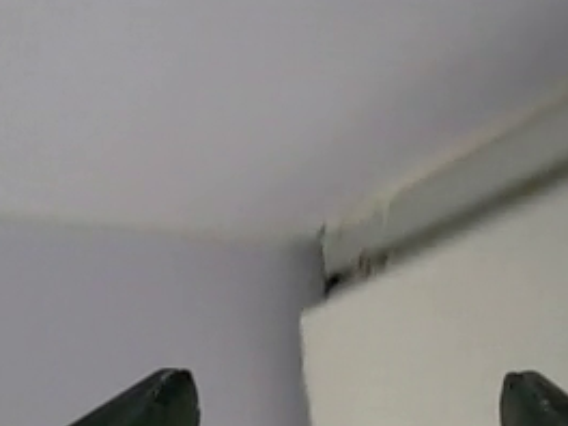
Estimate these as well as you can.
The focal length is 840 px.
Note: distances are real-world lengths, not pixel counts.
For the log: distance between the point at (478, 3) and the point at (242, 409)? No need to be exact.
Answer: 10 inches
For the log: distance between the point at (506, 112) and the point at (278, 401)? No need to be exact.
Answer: 8 inches
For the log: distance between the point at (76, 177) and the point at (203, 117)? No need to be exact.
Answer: 3 inches
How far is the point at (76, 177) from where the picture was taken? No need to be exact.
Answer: 14 inches
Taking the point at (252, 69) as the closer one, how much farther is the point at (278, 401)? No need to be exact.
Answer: 7 inches
